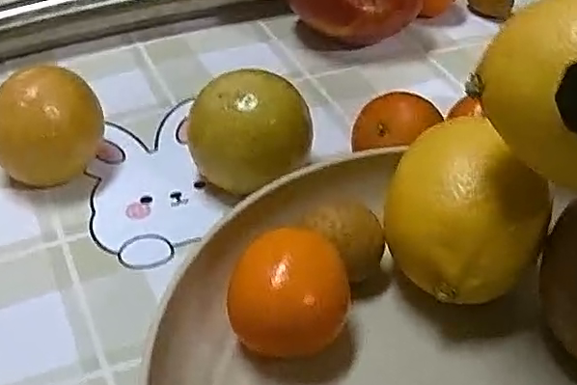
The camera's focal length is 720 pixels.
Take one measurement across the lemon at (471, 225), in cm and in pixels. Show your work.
Physical size ≈ 5.0 cm
Endpoints: (403, 154), (522, 277)
Size in pixels = √((522 − 403)² + (277 − 154)²) = 171 px
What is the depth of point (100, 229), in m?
0.252
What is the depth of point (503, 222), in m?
0.189
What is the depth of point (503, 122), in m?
0.161
